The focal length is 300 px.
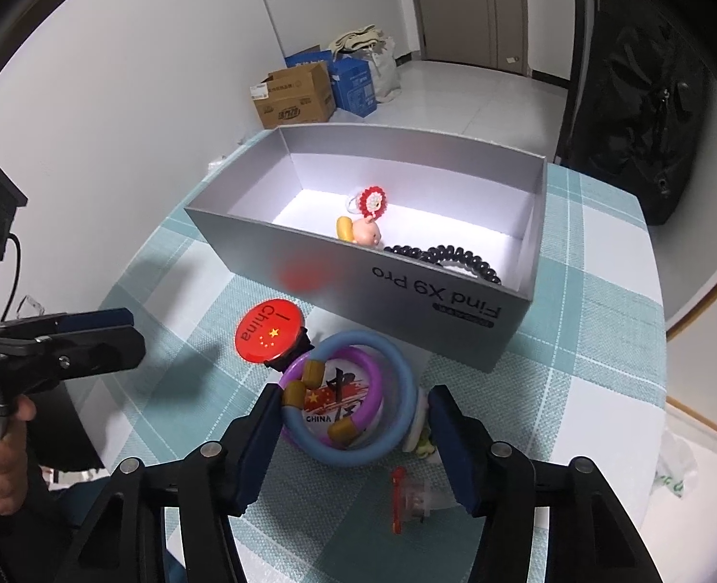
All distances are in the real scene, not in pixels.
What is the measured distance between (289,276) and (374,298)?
51 mm

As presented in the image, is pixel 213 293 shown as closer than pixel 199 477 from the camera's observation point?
No

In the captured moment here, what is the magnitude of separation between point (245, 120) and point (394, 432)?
4.098ft

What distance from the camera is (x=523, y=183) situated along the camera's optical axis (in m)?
0.139

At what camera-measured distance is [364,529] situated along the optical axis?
0.096m

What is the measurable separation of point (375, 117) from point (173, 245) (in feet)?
4.181

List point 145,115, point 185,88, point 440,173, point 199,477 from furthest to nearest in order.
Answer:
1. point 185,88
2. point 145,115
3. point 440,173
4. point 199,477

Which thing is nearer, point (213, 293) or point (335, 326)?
point (335, 326)

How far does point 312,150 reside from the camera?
0.652 feet

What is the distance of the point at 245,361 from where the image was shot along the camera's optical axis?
15.6 centimetres

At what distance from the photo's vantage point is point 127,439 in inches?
5.27

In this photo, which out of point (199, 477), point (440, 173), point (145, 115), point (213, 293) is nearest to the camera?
point (199, 477)

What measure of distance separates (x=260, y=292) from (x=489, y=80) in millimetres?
2118

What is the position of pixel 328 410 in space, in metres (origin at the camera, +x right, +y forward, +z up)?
(-0.014, 0.126, -0.053)

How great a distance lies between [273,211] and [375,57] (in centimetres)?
136.6

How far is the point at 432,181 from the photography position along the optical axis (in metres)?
0.173

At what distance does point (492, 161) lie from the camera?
140 mm

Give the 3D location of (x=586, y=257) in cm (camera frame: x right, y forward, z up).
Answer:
(14.9, 15.2, 2.5)

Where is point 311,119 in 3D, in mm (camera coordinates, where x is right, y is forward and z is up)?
(-173, 966, 642)

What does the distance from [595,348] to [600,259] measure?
6.9 cm

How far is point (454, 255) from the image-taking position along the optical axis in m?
0.157

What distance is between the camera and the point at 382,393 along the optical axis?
0.408 feet

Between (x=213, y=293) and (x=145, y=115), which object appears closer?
(x=213, y=293)
